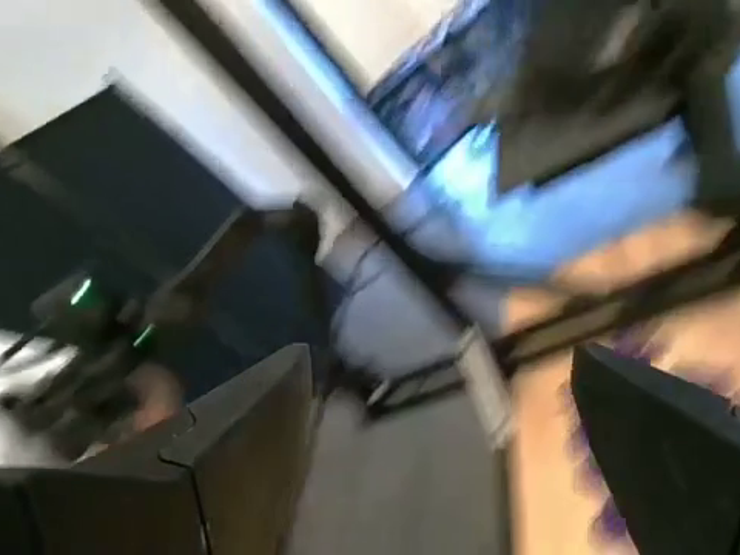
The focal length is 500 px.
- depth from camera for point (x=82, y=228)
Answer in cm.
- 206.0 cm
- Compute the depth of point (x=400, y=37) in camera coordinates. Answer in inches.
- 108.2 in
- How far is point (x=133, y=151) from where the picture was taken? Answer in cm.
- 240.1 cm
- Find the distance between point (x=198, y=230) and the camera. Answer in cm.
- 250.7 cm
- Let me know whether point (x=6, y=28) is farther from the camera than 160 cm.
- yes
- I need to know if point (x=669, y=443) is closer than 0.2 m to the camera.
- yes
